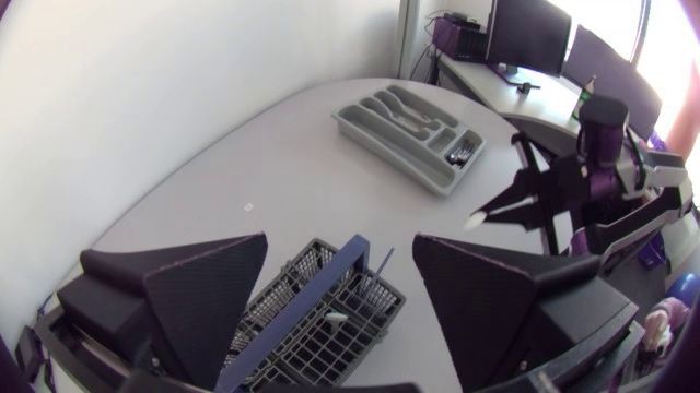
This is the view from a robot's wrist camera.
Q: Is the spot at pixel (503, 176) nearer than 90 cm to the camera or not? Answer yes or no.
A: Yes
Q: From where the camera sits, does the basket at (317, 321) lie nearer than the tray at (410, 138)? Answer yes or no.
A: Yes
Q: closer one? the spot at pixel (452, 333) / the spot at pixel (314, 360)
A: The spot at pixel (452, 333)
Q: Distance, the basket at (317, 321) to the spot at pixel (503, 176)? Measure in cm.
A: ~59.6 cm
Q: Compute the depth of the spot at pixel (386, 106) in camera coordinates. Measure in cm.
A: ~74.4 cm
